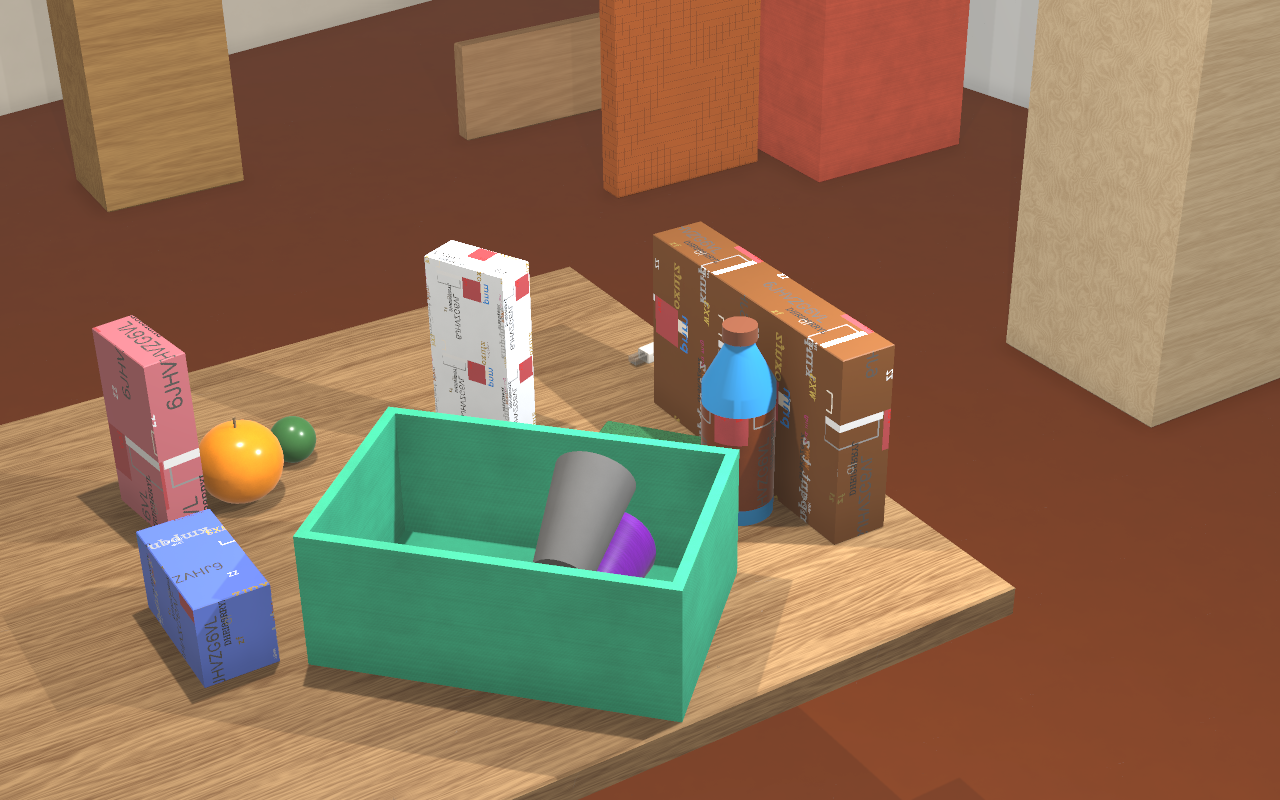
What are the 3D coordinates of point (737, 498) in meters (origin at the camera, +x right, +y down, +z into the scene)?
(0.079, 0.080, 1.549)

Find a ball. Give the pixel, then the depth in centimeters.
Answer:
(295, 438), 172.3 centimeters

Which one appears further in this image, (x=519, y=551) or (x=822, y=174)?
(x=822, y=174)

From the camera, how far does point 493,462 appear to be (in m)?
1.586

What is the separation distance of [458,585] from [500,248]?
8.026 ft

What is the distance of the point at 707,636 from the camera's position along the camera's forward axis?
1.485m

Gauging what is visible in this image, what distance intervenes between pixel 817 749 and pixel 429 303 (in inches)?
40.40

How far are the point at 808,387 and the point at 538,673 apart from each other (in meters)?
0.344

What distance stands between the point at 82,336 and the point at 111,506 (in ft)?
6.269

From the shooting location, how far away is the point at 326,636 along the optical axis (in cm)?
146.9

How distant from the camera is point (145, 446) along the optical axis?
1.606m

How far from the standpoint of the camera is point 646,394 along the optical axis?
185.2cm

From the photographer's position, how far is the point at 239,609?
4.753 feet

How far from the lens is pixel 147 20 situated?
3852 mm

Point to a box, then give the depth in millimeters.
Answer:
[150, 421], 1578 millimeters

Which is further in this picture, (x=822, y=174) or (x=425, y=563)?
(x=822, y=174)

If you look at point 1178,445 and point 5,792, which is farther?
point 1178,445

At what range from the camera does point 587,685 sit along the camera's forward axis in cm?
142.8

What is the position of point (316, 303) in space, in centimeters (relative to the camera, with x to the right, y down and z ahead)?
(-61.3, -18.3, 361.0)
